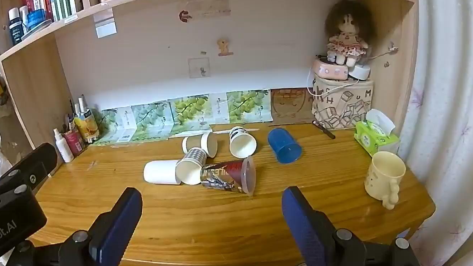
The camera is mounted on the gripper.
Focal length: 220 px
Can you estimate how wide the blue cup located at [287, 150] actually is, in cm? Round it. Roughly 6 centimeters.
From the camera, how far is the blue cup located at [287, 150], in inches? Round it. Roughly 21 inches.
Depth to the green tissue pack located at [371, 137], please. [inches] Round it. Roughly 19 inches.
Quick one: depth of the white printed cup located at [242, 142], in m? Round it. Roughly 0.60 meters.
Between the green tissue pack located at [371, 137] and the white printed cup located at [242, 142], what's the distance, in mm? Roughly 369 millimeters.
